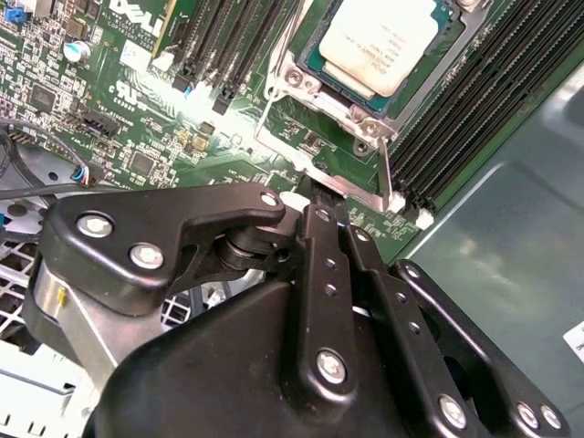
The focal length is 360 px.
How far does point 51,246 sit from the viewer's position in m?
0.066

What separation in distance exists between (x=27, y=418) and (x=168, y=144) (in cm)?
16.8

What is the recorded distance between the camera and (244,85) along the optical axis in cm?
18.2

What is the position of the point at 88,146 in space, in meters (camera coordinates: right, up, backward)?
(-0.113, 0.040, -0.202)

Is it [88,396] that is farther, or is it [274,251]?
[88,396]

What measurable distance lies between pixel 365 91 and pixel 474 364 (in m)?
0.128

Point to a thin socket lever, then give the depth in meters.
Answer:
[385,172], 0.194 meters

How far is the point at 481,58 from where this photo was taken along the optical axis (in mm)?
170

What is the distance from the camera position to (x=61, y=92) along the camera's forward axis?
0.613 feet

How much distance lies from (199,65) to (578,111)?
0.587 ft

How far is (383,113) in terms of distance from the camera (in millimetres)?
183

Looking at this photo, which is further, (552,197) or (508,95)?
(508,95)

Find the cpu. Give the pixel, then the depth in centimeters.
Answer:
[383,41], 16.2 centimeters

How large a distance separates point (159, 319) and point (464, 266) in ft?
0.515

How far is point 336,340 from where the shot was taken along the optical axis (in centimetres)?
6.9

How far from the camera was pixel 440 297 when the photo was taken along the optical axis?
11.4cm

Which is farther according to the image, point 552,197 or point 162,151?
point 162,151

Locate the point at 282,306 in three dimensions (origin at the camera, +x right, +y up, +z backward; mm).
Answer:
(-2, -20, -82)

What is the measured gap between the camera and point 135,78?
182 millimetres
